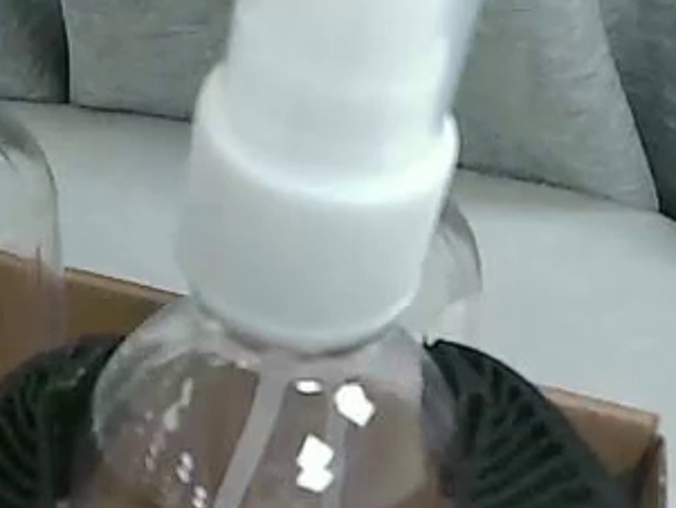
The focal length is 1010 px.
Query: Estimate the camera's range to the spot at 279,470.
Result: 10.3 centimetres
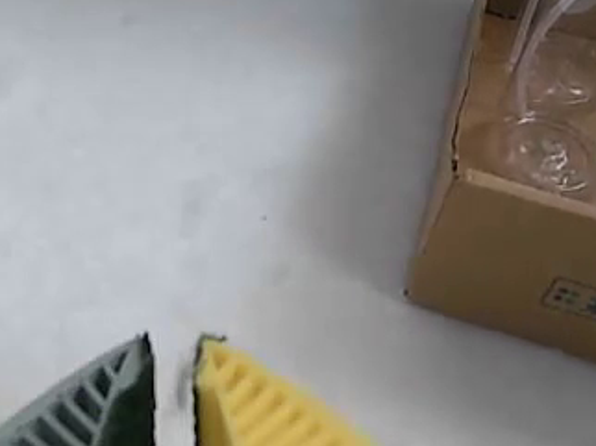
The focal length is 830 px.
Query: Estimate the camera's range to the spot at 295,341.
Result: 27.9 centimetres
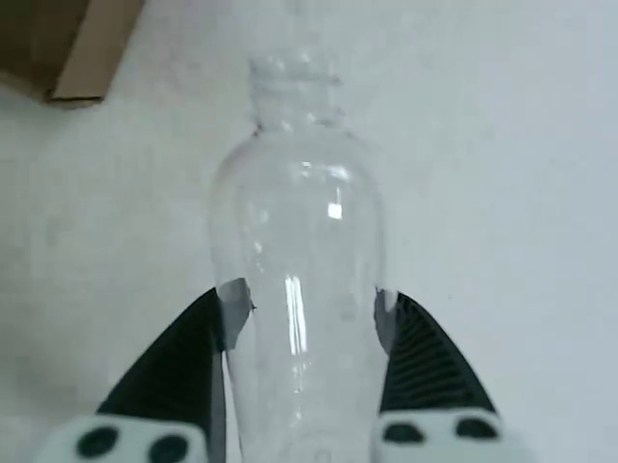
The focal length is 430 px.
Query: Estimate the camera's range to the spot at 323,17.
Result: 19.8 centimetres
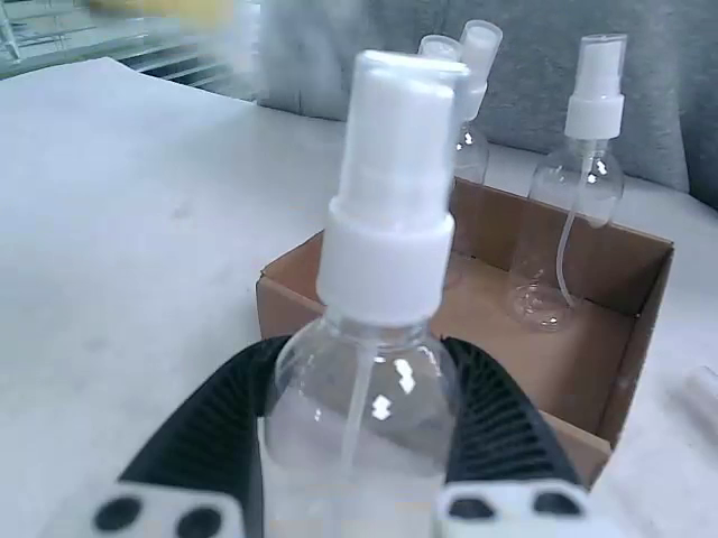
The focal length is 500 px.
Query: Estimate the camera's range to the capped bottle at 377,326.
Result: 9.8 centimetres
